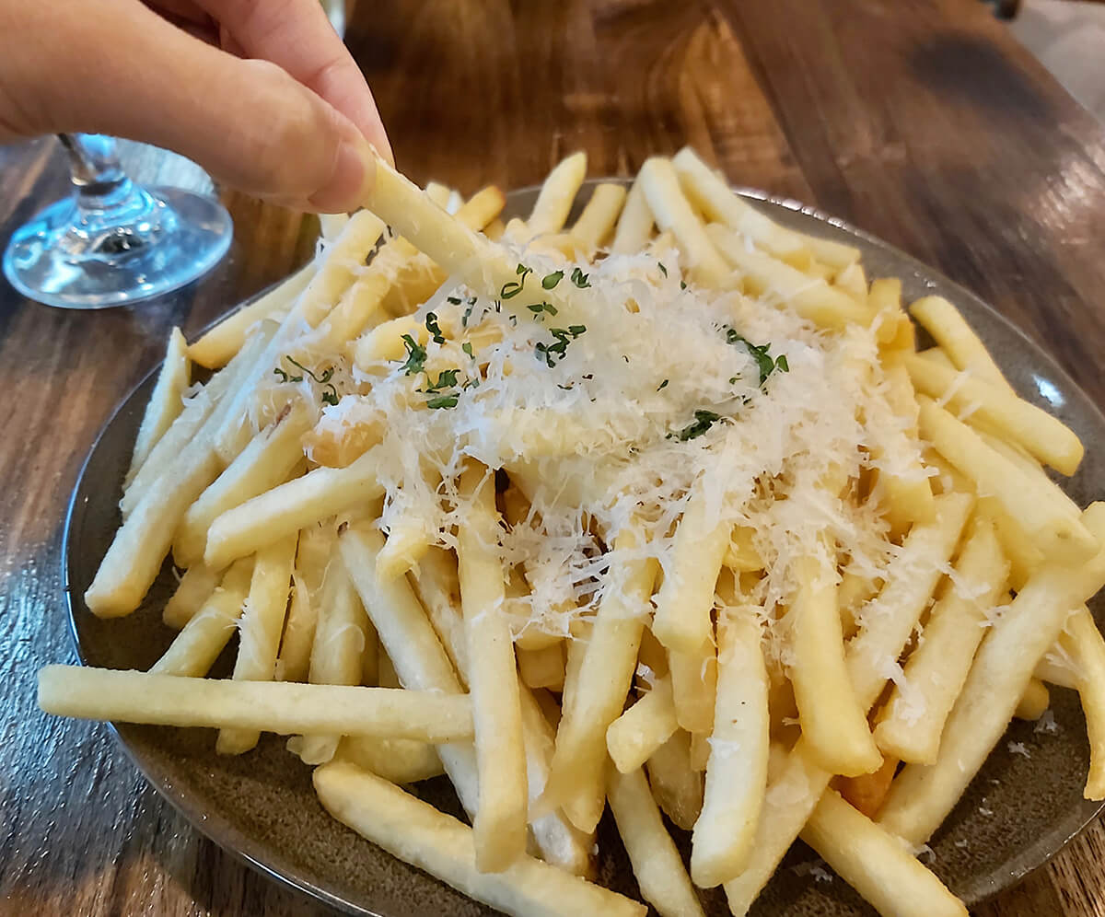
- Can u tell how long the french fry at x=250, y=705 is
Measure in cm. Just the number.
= 7.3
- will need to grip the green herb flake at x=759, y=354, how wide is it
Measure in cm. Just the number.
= 0.5
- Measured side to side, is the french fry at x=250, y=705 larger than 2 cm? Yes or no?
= no
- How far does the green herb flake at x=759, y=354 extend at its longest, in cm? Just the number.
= 1.5
